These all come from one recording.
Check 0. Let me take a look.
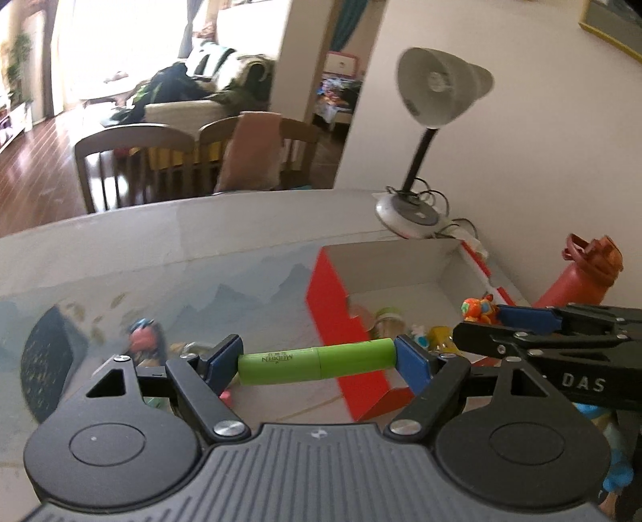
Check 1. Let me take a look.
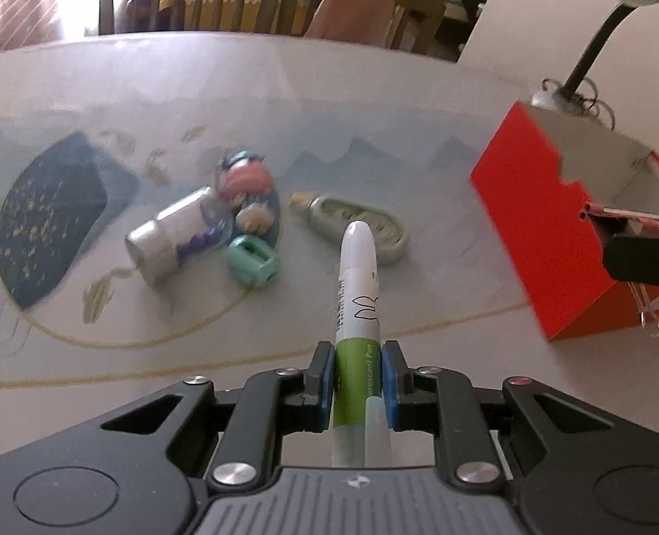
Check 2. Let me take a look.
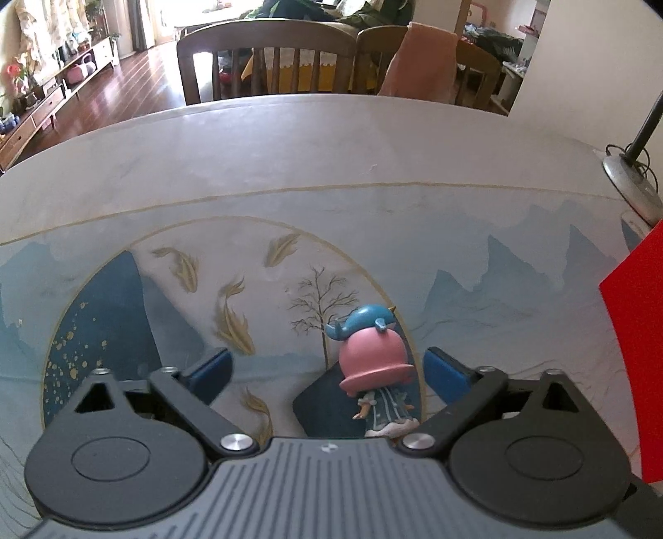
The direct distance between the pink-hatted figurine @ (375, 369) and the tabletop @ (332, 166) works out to 18 centimeters.
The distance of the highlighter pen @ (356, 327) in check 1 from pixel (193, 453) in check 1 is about 9 centimeters.
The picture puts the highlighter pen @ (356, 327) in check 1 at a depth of 15 centimeters.
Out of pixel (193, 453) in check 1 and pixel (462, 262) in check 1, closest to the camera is pixel (193, 453) in check 1.
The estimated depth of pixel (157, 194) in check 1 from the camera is 31 centimeters.
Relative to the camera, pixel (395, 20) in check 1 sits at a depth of 97 centimeters.
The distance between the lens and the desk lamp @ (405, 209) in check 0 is 66 centimeters.
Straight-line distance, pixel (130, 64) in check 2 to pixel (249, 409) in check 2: 424 centimeters.
